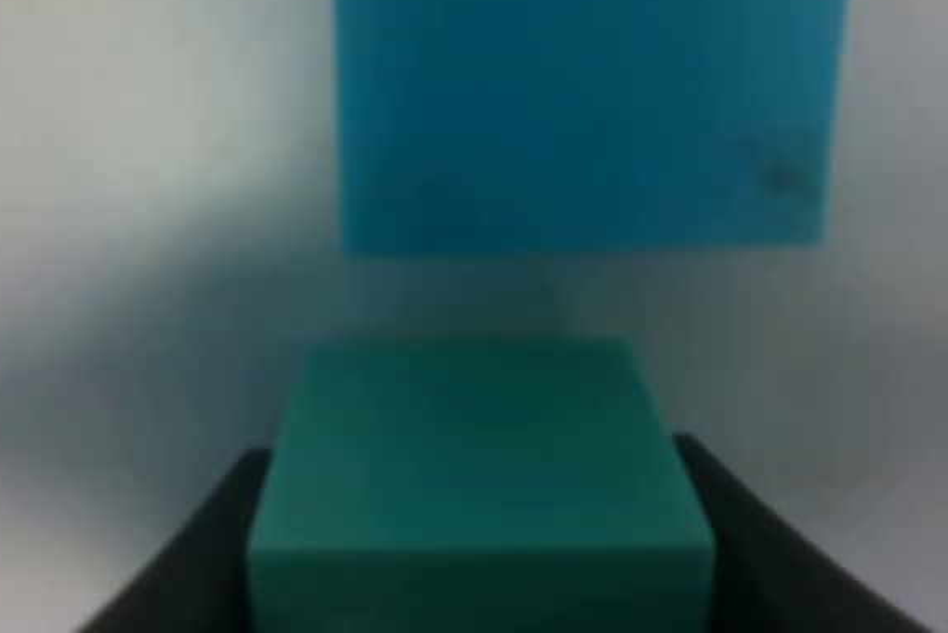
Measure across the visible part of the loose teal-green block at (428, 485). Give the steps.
Actual span ≈ 4.0 cm
Opposite edges: (265, 485), (692, 485)
Span in pixels = 692 - 265 = 427 px
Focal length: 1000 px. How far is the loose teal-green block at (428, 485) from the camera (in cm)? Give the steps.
Distance from the camera = focal length · actual span / span in pixels = 1000 · 4.0 / 427 = 9.4 cm
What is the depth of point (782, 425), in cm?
12.6
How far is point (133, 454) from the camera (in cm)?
12.9
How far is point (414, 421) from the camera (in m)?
0.103
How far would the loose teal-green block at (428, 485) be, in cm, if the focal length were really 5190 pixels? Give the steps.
Distance from the camera = focal length · actual span / span in pixels = 5190 · 4.0 / 427 = 48.6 cm
